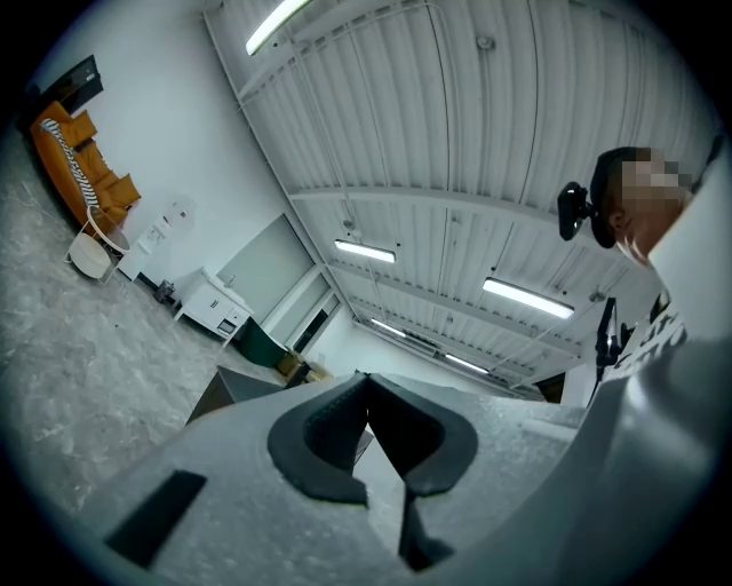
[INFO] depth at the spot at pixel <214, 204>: 2.0 m
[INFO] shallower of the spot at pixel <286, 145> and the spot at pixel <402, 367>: The spot at pixel <286, 145>
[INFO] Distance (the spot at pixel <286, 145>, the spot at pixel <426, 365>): 6.5 m
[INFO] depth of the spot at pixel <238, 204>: 2.3 m
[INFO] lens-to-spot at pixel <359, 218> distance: 2.7 m
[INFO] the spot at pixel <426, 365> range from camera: 5.2 m
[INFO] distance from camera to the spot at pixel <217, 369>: 0.5 m
